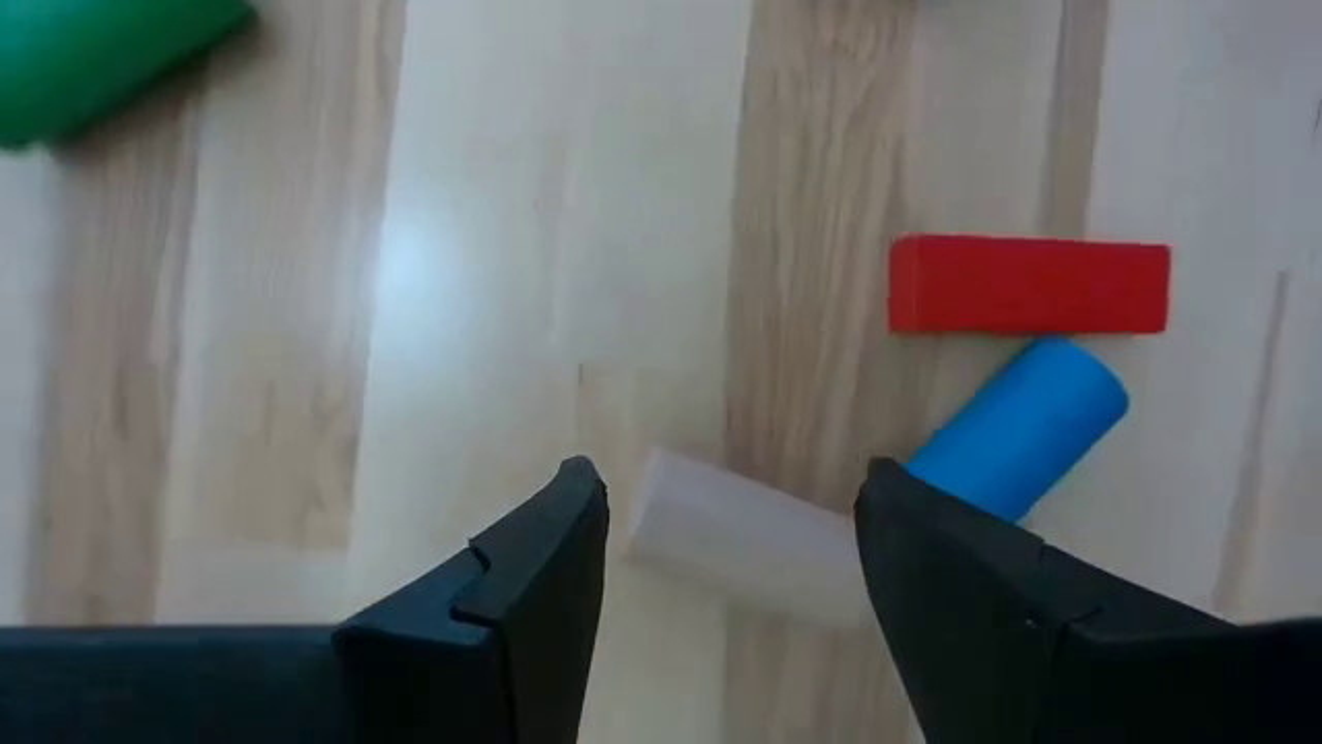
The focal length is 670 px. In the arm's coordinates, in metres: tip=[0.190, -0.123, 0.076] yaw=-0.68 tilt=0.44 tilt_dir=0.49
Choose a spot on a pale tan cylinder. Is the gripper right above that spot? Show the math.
Pale tan cylinder: pixel (734, 542)
Spot straight below the gripper: (662, 464)
Gap right in the picture ≈ 0.019 m
Gap up in the picture ≈ -0.020 m
Picture right, in the arm's axes = (cos(yaw), sin(yaw)) = (cos(-0.68), sin(-0.68)) = (0.778, -0.629)
Picture up, in the arm's axes = (-sin(yaw), cos(yaw)) = (0.629, 0.778)
Move = gap right × picture right + gap up × picture up = 0.019 × (0.778, -0.629) + (-0.020) × (0.629, 0.778) = (0.002, -0.028) m
Goal = tip + move = (0.190, -0.123) + (0.002, -0.028) = (0.192, -0.151) m
Distance to move = √(0.002² + (-0.028)²) = 0.028 m
Lined up (within 0.02 m)? 0.028 ≥ 0.02, so no
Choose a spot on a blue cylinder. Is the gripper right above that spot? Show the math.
Blue cylinder: pixel (1025, 430)
Spot straight below the gripper: (662, 464)
Gap right in the picture ≈ 0.088 m
Gap up in the picture ≈ 0.008 m
Picture right, in the arm's axes = (cos(yaw), sin(yaw)) = (cos(-0.68), sin(-0.68)) = (0.778, -0.629)
Picture up, in the arm's axes = (-sin(yaw), cos(yaw)) = (0.629, 0.778)
Move = gap right × picture right + gap up × picture up = 0.088 × (0.778, -0.629) + 0.008 × (0.629, 0.778) = (0.073, -0.049) m
Goal = tip + move = (0.190, -0.123) + (0.073, -0.049) = (0.263, -0.172) m
Distance to move = √(0.073² + (-0.049)²) = 0.088 m
Lined up (within 0.02 m)? 0.088 ≥ 0.02, so no
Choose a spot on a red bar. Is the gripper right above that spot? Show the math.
Red bar: pixel (1027, 286)
Spot straight below the gripper: (662, 464)
Gap right in the picture ≈ 0.095 m
Gap up in the picture ≈ 0.046 m
Picture right, in the arm's axes = (cos(yaw), sin(yaw)) = (cos(-0.68), sin(-0.68)) = (0.778, -0.629)
Picture up, in the arm's axes = (-sin(yaw), cos(yaw)) = (0.629, 0.778)
Move = gap right × picture right + gap up × picture up = 0.095 × (0.778, -0.629) + 0.046 × (0.629, 0.778) = (0.103, -0.024) m
Goal = tip + move = (0.190, -0.123) + (0.103, -0.024) = (0.293, -0.147) m
Distance to move = √(0.103² + (-0.024)²) = 0.106 m
Lined up (within 0.02 m)? 0.106 ≥ 0.02, so no
